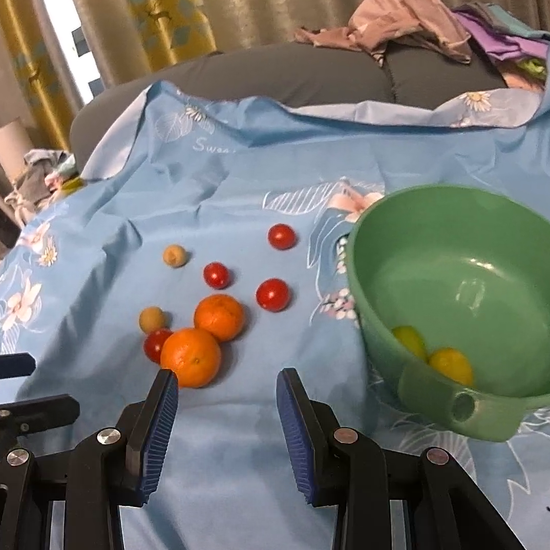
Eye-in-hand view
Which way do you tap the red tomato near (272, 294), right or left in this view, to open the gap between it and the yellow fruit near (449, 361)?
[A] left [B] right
[A] left
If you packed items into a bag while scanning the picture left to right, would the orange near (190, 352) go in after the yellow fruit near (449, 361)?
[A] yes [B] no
[B] no
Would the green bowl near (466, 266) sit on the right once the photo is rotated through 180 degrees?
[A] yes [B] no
[B] no
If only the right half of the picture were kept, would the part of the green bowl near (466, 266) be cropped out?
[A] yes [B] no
[B] no
